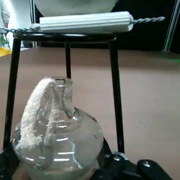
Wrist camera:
Straight-line distance, gripper fingertips to the clay triangle near (86, 22)? 11.6 centimeters away.
Can you tell me the distance from the gripper's fingers to the tripod near (116, 97)? My estimate: 8.0 centimeters.
What distance is the looped white wick near (32, 116) from the robot's fingertips? 6.3 centimeters.
how far left-right is the alcohol lamp near (60, 146) relative to the hand 0.4 centimeters right or so.
Give me the range from the camera to the alcohol lamp near (60, 146). I'd estimate 10.4 centimeters.
